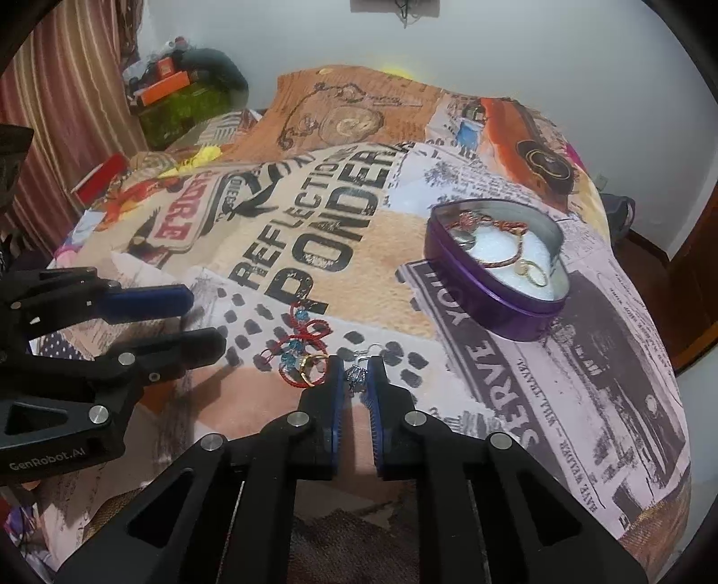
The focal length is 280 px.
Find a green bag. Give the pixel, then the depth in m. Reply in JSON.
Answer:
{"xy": [189, 103], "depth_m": 1.037}

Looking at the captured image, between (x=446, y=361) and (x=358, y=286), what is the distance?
0.228ft

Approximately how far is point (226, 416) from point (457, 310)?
0.448ft

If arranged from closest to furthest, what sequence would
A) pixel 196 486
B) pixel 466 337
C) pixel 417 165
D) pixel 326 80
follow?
pixel 196 486, pixel 466 337, pixel 417 165, pixel 326 80

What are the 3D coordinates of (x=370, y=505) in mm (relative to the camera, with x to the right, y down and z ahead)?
(8, 82, 87)

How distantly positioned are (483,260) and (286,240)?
13.2 cm

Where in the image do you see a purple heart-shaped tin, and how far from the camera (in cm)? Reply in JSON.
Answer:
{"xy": [494, 297], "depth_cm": 12.9}

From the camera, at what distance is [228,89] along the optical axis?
3.962ft

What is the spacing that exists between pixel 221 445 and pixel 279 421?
0.020 meters

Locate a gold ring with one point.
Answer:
(310, 366)

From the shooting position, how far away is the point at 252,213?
21.5cm

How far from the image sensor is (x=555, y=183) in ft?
1.339

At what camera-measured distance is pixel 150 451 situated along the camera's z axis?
9.3cm

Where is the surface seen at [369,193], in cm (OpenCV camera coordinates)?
(1.8, -8.7, 22.3)

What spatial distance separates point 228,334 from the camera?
0.476 ft

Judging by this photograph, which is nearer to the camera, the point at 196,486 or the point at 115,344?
the point at 196,486

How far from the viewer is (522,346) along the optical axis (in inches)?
5.26

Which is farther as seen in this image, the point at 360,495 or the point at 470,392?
the point at 470,392

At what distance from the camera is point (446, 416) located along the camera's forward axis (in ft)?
0.371

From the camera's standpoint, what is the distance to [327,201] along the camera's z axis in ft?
0.735
